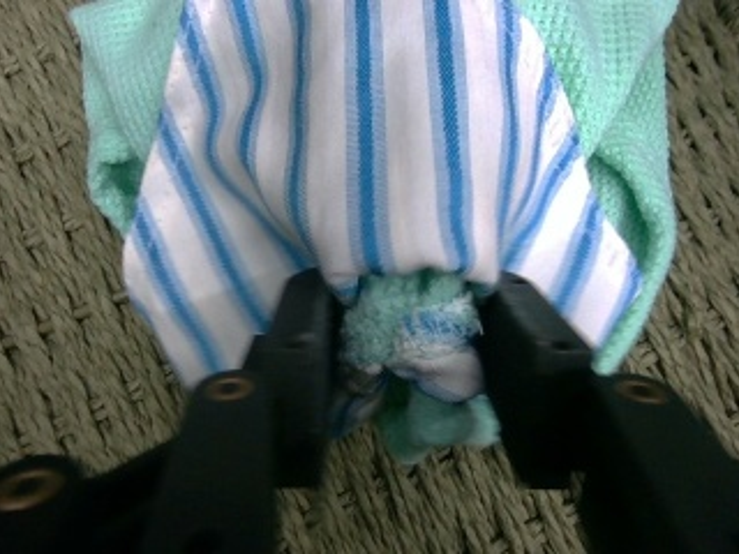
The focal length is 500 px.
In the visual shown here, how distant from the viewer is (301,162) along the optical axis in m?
0.086

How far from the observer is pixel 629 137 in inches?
4.69

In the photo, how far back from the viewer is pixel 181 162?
99mm

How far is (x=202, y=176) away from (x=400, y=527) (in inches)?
4.07

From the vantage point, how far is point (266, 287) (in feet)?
0.330

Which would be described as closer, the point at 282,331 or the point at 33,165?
the point at 282,331

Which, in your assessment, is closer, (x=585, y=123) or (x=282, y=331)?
(x=282, y=331)

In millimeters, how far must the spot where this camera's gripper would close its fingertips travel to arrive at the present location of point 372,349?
26

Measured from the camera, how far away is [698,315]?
143mm

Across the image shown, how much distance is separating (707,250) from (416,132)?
110 millimetres

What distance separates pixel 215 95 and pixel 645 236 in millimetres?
104

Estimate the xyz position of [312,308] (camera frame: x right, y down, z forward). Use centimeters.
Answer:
(-1.0, 0.5, 8.5)

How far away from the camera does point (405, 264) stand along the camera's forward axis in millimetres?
86

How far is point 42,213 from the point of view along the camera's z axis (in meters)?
0.139

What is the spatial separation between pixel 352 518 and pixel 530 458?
7.5cm

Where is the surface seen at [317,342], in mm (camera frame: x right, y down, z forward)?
(-8, 10, 76)

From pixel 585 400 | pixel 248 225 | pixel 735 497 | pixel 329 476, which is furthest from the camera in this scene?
pixel 329 476

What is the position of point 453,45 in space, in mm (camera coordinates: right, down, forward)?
(14, -38, 82)

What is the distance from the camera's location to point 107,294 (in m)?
0.137

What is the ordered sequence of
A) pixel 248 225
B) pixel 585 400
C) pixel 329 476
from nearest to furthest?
pixel 585 400
pixel 248 225
pixel 329 476

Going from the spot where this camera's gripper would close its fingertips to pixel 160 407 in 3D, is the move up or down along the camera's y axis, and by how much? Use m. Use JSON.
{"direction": "down", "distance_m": 0.028}

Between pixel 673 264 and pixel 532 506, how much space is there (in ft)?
0.259

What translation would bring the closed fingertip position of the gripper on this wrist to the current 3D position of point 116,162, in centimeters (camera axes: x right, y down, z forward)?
(-6.9, -3.5, 0.7)

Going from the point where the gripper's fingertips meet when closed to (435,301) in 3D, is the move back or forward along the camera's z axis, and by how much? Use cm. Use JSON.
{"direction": "back", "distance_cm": 2.4}

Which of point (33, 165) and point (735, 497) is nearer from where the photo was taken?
point (735, 497)

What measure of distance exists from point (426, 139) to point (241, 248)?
0.042 m

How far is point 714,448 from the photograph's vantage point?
0.059 metres
